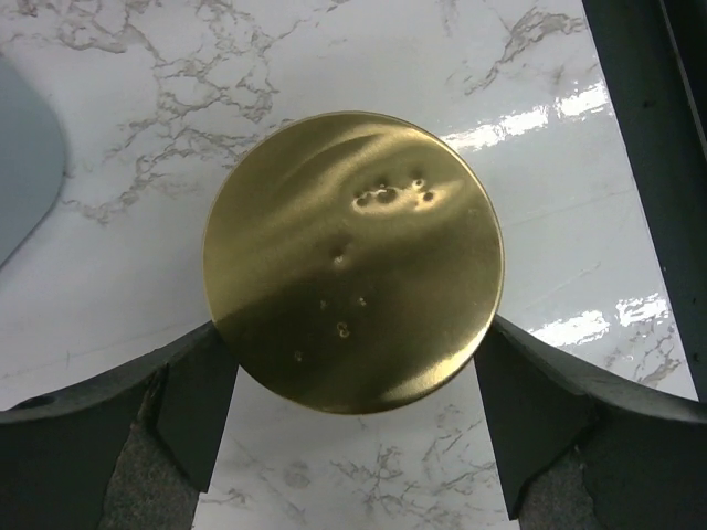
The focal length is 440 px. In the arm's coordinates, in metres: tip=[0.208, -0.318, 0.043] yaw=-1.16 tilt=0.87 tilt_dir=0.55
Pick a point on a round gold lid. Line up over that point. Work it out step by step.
Round gold lid: at (354, 265)
Going straight down, the gripper lands at: (355, 320)
Error right in the picture ≈ 0.007 m
Error up in the picture ≈ 0.020 m
Picture right, in the arm's axes = (cos(yaw), sin(yaw)) = (cos(-1.16), sin(-1.16)) = (0.399, -0.917)
Picture up, in the arm's axes = (-sin(yaw), cos(yaw)) = (0.917, 0.399)
Move = error right × picture right + error up × picture up = 0.007 × (0.399, -0.917) + 0.020 × (0.917, 0.399) = (0.021, 0.002) m
Goal = tip + move = (0.208, -0.318) + (0.021, 0.002) = (0.229, -0.316) m
Distance to move = √(0.021² + 0.002²) = 0.021 m
Lined up before moving (within 0.02 m)? 0.021 ≥ 0.02, so no
